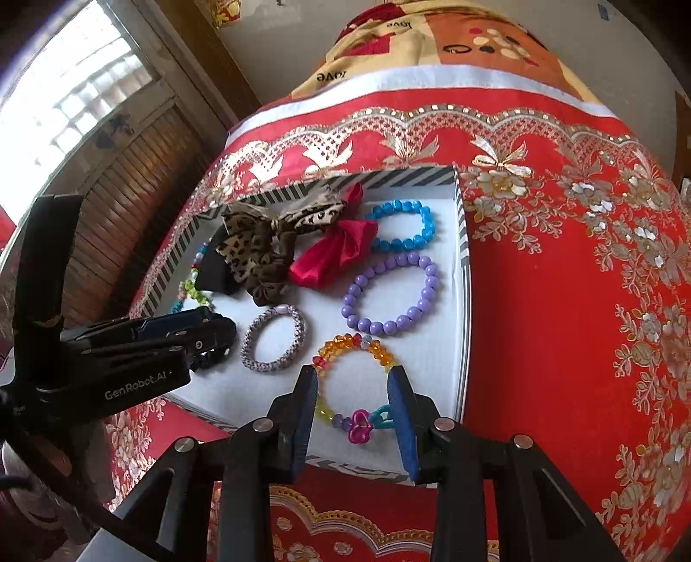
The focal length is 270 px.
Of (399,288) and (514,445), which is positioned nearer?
(514,445)

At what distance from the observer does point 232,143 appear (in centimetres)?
41.4

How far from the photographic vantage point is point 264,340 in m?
0.210

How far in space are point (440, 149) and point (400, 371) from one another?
10.35 inches

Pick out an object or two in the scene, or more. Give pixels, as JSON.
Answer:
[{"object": "tray", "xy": [462, 302]}, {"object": "rainbow crystal bracelet", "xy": [345, 341]}]

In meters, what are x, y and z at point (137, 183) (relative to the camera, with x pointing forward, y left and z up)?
(0.409, 0.472, 0.277)

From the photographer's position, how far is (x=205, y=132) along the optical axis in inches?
20.99

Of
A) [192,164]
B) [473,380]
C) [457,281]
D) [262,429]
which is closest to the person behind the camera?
[262,429]

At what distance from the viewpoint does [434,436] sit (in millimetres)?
74

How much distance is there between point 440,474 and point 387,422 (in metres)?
0.087

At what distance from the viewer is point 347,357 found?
180mm

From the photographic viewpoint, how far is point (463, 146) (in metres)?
0.242

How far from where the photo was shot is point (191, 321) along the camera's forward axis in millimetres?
191

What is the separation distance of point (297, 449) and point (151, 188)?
0.659 meters

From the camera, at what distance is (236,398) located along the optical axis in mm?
194

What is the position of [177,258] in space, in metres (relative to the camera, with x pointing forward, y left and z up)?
(0.291, 0.220, 0.062)

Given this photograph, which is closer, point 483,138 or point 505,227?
point 505,227

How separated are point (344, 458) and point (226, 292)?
7.19 inches
